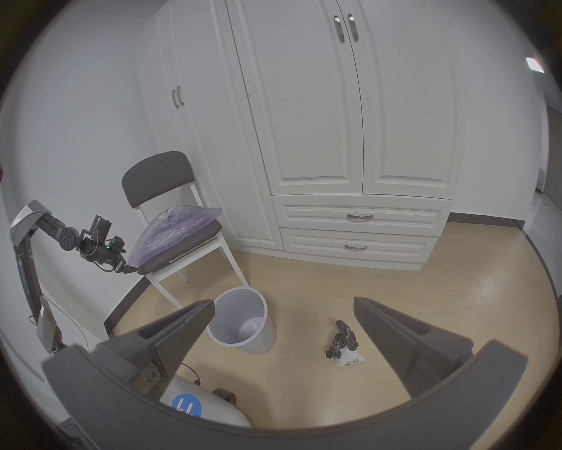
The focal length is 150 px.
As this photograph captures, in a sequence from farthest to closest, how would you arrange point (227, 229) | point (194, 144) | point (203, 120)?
point (227, 229) > point (194, 144) > point (203, 120)

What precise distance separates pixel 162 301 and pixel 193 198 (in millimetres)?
746

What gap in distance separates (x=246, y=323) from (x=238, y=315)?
79 millimetres

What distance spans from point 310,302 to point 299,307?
2.31 inches

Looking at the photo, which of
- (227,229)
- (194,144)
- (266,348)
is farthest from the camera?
(227,229)

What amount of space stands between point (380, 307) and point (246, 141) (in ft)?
2.255

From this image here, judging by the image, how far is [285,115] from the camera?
0.478 meters

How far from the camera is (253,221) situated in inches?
33.94

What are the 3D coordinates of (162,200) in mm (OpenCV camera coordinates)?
(-984, -208, 1052)

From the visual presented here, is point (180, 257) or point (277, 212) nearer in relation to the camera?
point (180, 257)

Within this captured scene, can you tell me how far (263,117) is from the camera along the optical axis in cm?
50.5

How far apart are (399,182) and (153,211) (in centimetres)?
156.1

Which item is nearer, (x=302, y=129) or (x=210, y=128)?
(x=302, y=129)

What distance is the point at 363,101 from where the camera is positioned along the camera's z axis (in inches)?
14.30

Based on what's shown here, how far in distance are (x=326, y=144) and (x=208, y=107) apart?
21.65 inches

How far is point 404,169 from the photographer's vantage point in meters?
0.432

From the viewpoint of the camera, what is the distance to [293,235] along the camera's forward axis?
814 millimetres

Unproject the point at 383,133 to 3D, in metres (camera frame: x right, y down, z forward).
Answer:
(0.342, -0.307, 0.397)

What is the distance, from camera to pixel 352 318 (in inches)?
22.59

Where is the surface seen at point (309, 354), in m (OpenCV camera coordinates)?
(0.116, 0.513, 0.488)

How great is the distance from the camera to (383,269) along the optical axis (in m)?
0.733

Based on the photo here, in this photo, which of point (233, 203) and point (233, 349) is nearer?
point (233, 349)

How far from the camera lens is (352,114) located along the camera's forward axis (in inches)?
15.77
